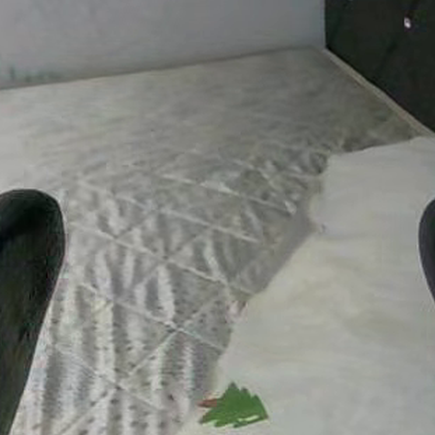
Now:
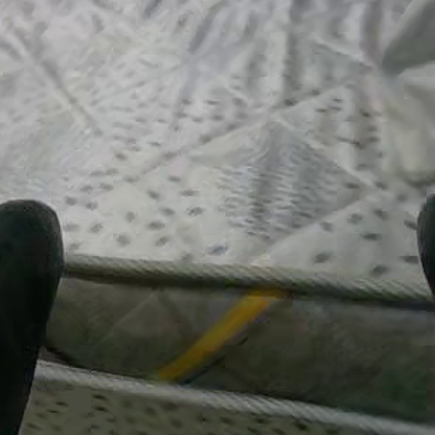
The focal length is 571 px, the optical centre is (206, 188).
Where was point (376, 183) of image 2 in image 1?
out of view
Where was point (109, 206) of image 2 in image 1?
out of view
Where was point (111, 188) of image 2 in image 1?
out of view
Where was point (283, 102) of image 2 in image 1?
out of view
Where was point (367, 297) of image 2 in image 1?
out of view
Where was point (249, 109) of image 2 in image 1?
out of view
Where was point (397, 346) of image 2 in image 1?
out of view
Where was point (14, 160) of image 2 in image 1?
out of view
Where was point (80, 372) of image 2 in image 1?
out of view
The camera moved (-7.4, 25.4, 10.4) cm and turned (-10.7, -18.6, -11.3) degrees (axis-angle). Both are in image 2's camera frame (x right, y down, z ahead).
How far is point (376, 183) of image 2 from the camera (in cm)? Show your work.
Match in image 1: out of view, so can't triangulate
Depth ≈ 31.3 cm
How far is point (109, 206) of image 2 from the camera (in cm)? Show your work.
Match in image 1: out of view, so can't triangulate
Depth ≈ 32.9 cm
